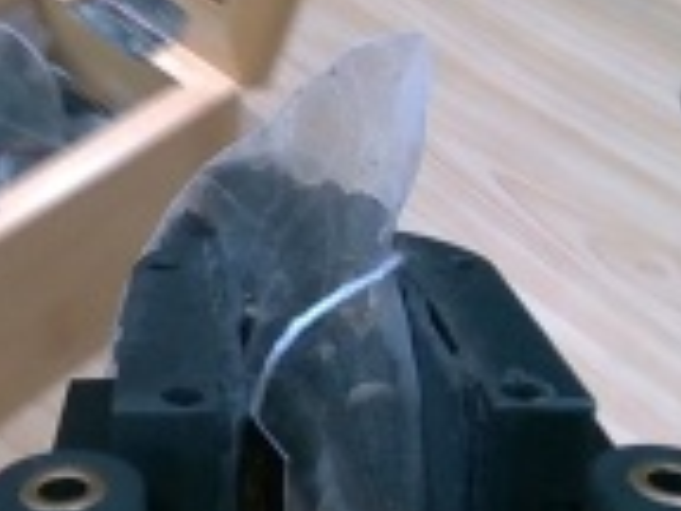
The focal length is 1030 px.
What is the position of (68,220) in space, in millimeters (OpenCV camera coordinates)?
(-71, -9, 262)

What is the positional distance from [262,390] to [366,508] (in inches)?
0.50

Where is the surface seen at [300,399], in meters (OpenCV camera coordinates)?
(-0.004, 0.012, 0.085)

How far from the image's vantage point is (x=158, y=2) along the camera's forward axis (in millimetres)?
300

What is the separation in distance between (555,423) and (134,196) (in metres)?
0.219

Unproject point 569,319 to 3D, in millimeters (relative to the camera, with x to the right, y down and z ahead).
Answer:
(72, 20, 342)

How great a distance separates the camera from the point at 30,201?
0.252 metres

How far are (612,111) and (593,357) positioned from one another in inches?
4.79

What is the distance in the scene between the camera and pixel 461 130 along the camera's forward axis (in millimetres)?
398

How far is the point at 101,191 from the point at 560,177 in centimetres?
18.5

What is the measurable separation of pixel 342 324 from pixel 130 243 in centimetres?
21.3

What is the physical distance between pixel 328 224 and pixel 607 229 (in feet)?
0.961

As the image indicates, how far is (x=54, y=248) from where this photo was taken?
264 millimetres

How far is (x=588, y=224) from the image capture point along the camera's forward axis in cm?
37.1

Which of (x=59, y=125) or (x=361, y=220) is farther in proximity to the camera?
(x=59, y=125)

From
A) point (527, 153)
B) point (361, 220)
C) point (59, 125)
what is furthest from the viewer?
point (527, 153)

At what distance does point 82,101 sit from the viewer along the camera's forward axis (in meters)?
0.307

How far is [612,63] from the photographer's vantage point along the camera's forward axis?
1.419 feet

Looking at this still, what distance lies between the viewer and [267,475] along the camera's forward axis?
8.5 centimetres

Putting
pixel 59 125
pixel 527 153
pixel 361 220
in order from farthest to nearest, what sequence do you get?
pixel 527 153
pixel 59 125
pixel 361 220

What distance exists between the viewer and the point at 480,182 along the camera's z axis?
38.0cm

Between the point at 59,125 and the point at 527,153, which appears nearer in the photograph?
the point at 59,125
